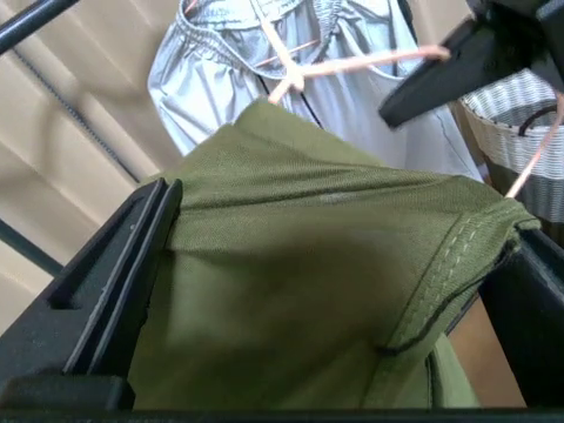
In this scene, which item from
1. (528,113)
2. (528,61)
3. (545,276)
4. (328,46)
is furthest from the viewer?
(528,113)

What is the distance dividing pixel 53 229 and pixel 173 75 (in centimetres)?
34.9

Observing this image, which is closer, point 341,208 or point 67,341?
point 67,341

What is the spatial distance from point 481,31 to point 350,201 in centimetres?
14.7

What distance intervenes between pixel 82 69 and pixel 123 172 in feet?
0.574

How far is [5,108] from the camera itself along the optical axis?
591 mm

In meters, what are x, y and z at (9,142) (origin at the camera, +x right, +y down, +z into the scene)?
(-0.449, -0.114, 0.633)

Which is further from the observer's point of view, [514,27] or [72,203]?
[72,203]

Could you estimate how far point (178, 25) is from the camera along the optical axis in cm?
56.9

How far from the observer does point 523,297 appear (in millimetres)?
118

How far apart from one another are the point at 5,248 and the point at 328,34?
64.9 centimetres

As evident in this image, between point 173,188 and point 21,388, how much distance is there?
89mm

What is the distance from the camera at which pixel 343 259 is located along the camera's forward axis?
5.62 inches

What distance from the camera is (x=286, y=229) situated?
5.88 inches

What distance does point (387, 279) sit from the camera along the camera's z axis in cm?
13.9

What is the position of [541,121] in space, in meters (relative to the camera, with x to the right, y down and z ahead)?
(0.553, -0.192, 0.818)

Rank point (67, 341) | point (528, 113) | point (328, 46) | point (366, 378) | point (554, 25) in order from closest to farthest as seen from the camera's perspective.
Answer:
point (67, 341) → point (366, 378) → point (554, 25) → point (328, 46) → point (528, 113)

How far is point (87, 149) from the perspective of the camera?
0.640 metres

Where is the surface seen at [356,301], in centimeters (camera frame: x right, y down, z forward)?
(2.7, 3.3, 14.1)

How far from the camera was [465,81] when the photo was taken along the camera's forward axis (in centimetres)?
23.2

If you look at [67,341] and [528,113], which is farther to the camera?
[528,113]

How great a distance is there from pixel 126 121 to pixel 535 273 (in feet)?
2.219

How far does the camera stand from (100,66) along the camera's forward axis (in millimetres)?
654
